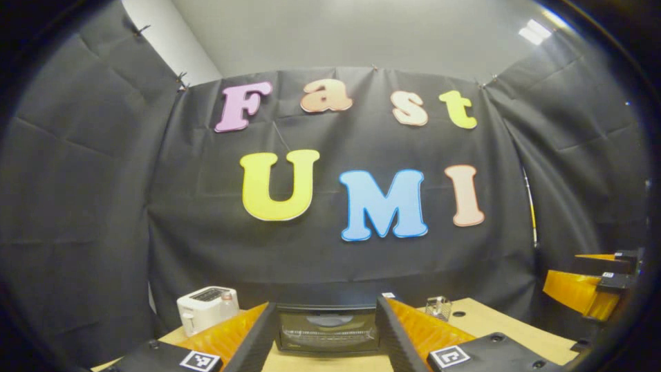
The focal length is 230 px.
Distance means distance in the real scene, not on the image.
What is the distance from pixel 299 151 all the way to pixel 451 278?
956 mm

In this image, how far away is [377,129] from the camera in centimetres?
103.4

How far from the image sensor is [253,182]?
921 millimetres

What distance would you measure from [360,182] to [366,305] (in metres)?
0.586

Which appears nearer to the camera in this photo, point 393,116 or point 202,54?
point 393,116

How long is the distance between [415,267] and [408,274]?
0.140 ft

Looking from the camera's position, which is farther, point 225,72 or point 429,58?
point 225,72

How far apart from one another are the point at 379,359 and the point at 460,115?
1376 millimetres

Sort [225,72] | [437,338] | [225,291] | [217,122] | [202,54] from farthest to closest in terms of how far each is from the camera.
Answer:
[225,72] > [202,54] > [217,122] > [225,291] > [437,338]

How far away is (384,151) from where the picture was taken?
99.6cm

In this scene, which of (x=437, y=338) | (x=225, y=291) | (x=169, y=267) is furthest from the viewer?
(x=169, y=267)

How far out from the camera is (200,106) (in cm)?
108.1

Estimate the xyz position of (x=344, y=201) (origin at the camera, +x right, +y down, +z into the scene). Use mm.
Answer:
(59, 73, 917)

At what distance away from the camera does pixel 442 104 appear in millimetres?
1110

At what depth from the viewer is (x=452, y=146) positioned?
3.340 feet

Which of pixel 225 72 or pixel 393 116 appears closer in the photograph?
pixel 393 116

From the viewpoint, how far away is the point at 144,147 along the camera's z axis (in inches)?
31.89

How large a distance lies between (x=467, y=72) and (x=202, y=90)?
9.280ft

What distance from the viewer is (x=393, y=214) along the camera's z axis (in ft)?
2.965

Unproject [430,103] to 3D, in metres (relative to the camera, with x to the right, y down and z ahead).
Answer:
(0.578, -0.552, 1.109)

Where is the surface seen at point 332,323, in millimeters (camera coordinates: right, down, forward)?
(9, 409, 476)

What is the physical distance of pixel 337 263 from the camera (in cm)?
84.7

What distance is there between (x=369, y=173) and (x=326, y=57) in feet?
7.340
